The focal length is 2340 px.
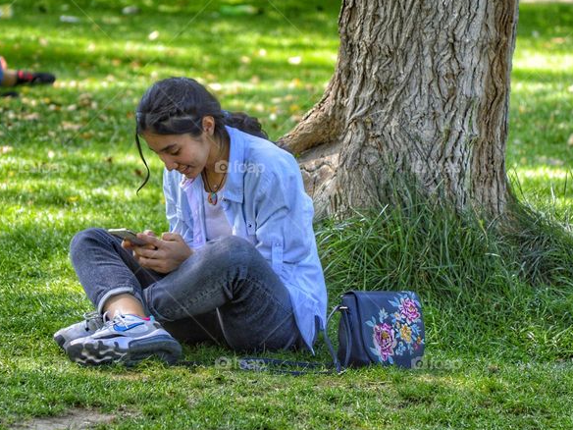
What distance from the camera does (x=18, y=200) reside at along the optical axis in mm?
12776

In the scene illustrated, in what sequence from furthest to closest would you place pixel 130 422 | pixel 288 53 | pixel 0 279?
pixel 288 53
pixel 0 279
pixel 130 422

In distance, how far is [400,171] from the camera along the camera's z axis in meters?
10.3

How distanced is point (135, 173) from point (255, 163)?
6027 millimetres

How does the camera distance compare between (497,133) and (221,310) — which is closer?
(221,310)

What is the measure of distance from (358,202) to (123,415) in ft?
10.4

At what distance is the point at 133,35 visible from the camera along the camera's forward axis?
24.1 m

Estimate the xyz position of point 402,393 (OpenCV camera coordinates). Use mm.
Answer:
(402, 617, 8124)

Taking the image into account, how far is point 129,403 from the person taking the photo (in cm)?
772

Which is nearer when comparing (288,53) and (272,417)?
(272,417)

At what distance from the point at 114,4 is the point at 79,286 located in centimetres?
1785

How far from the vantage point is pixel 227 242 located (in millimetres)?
8273

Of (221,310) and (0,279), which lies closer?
(221,310)

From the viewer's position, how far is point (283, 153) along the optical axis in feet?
28.1

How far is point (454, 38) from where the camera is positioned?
10321 mm

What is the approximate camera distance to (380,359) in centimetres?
863

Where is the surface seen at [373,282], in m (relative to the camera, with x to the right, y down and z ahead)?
(0.37, 0.28, 9.94)

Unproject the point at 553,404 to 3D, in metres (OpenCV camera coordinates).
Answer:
(0.91, 0.65, 8.02)

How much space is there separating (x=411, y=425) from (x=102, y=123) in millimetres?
9565

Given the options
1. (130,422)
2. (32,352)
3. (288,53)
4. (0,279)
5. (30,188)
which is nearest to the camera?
(130,422)

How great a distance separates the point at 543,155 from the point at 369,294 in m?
7.35

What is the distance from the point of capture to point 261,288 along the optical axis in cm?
834

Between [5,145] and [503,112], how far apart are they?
5.15 m
